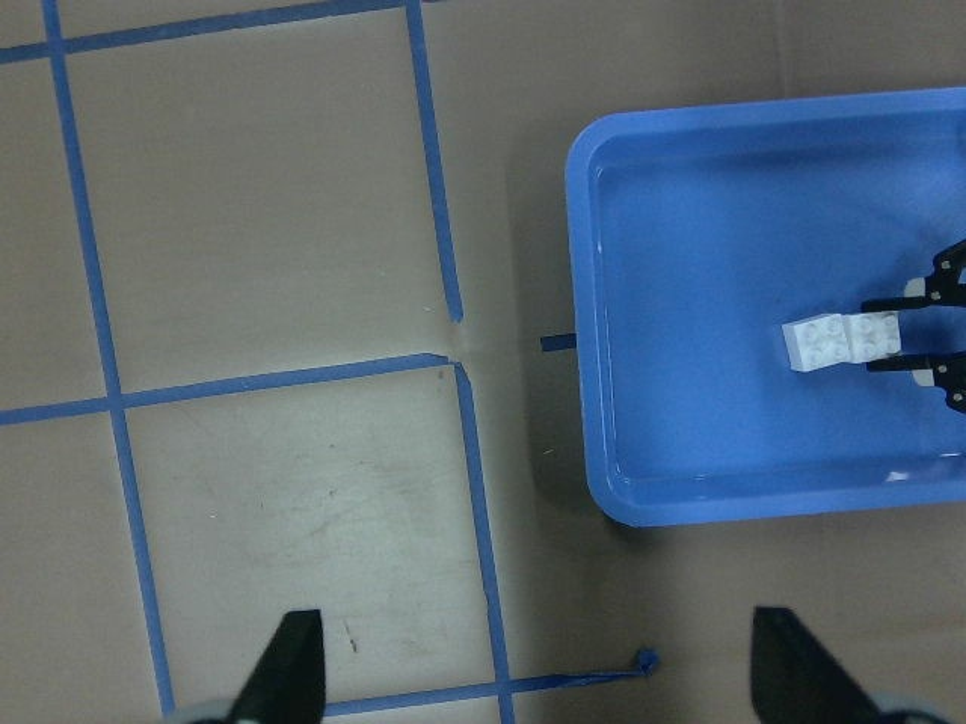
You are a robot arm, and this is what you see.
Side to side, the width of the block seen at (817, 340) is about 3.7 centimetres.
